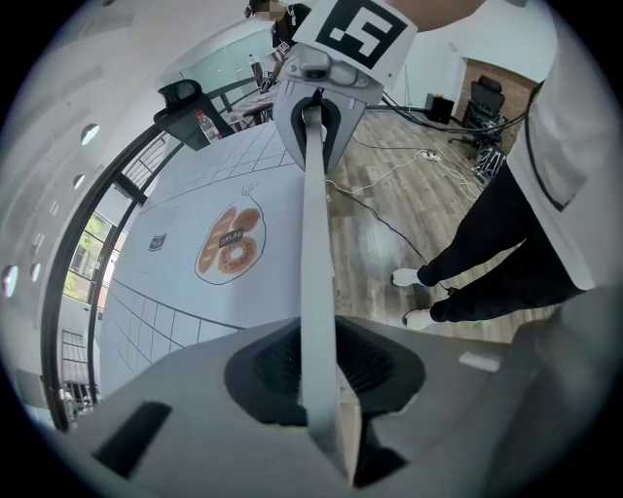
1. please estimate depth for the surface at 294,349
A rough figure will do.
approx. 8cm
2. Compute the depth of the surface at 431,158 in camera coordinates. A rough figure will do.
approx. 129cm
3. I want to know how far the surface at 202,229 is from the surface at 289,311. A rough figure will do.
approx. 24cm
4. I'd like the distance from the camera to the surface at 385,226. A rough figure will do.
approx. 104cm
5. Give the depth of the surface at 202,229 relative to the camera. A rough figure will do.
approx. 25cm
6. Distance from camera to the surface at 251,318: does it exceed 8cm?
yes
